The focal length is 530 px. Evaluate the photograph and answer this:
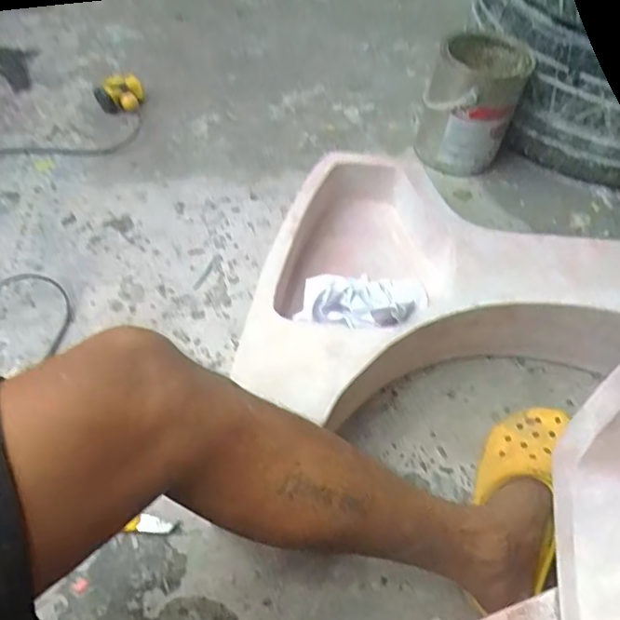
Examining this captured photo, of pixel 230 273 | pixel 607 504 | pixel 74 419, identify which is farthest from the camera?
pixel 230 273

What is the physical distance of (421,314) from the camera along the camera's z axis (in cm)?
66.9

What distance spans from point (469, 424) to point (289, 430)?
39.1cm

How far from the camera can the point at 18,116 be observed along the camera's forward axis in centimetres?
98.4

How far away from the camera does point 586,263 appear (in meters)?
0.719

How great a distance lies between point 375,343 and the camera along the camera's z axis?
633mm

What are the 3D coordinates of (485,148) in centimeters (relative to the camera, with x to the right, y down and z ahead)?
(32.7, -30.1, 98.4)

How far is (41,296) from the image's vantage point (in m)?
0.793

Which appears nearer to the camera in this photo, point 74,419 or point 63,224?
point 74,419

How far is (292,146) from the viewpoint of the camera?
1.029 metres

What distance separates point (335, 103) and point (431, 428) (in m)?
0.780

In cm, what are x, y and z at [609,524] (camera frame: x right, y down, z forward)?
(20.1, 14.4, 35.4)

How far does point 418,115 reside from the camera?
3.748ft

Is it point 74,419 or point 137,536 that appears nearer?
point 74,419

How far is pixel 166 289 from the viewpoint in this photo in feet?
2.738

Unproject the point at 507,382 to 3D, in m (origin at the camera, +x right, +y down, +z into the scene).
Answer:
(0.293, 0.107, 0.783)

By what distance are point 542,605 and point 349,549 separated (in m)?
0.173

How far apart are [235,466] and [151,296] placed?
49.0cm

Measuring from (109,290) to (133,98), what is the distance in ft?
1.669

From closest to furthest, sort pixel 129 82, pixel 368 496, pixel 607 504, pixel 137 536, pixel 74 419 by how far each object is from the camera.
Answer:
pixel 74 419 → pixel 607 504 → pixel 368 496 → pixel 137 536 → pixel 129 82

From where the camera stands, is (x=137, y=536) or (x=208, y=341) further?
(x=208, y=341)

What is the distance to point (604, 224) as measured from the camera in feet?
3.259

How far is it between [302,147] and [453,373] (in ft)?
1.791
